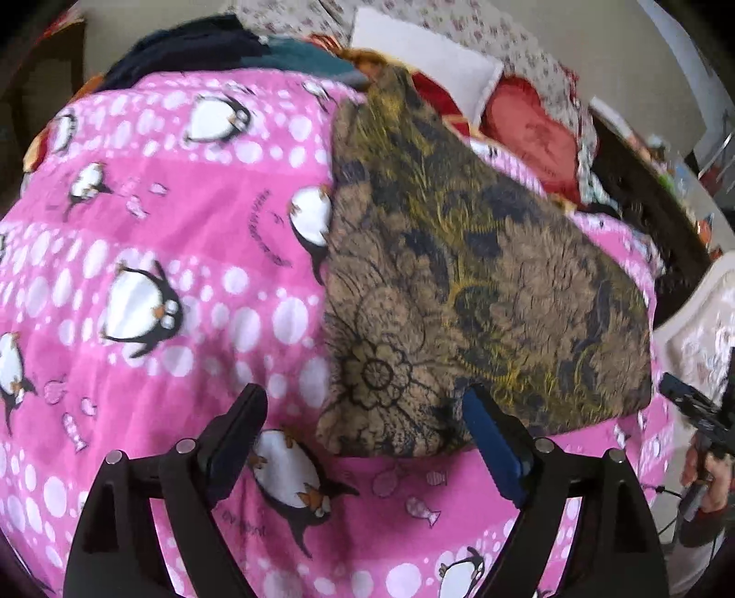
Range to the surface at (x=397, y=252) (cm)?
The z-distance from the camera to the surface at (x=397, y=252) is 15.4cm.

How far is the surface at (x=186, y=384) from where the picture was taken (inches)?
The camera sees the surface at (x=186, y=384) at a depth of 4.3in.

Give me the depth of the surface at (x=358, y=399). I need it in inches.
The distance between the lens and the surface at (x=358, y=399) is 4.9in.

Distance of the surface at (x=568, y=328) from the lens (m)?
The surface at (x=568, y=328) lies at roughly 0.211m from the camera.

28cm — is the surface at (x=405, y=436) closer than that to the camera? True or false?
true

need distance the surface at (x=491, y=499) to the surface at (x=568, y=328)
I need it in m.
The distance from the surface at (x=491, y=499) to the surface at (x=568, y=328) is 0.168m.

